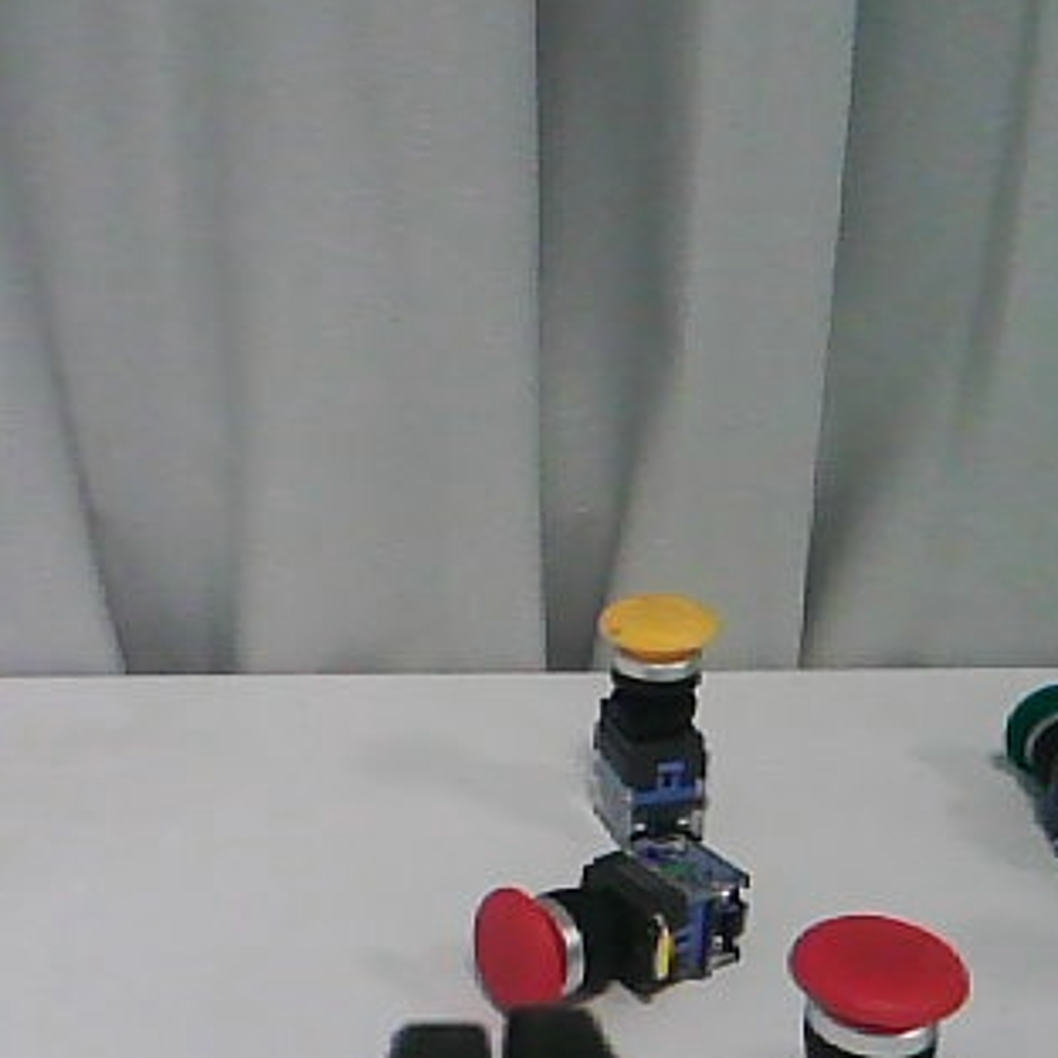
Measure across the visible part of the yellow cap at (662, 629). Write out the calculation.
Real span: about 3.7 cm
Opposite edges: (601, 629), (717, 629)
Span in the image = 717 - 601 = 116 px
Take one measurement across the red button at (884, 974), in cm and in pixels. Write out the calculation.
Real span: about 3.7 cm
Opposite edges: (795, 974), (968, 974)
Span in the image = 968 - 795 = 173 px
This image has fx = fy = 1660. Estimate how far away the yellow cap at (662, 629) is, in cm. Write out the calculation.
Distance from the camera = focal length * real span / span in the image = 1660 * 3.7 / 116 = 52.9 cm
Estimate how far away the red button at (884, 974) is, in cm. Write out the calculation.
Distance from the camera = focal length * real span / span in the image = 1660 * 3.7 / 173 = 35.5 cm
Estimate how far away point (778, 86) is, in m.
0.563
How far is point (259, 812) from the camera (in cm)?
56.9
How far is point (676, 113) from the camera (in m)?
0.568
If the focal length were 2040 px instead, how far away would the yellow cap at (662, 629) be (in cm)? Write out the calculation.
Distance from the camera = focal length * real span / span in the image = 2040 * 3.7 / 116 = 65.1 cm
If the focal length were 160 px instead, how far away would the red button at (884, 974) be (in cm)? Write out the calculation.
Distance from the camera = focal length * real span / span in the image = 160 * 3.7 / 173 = 3.4 cm
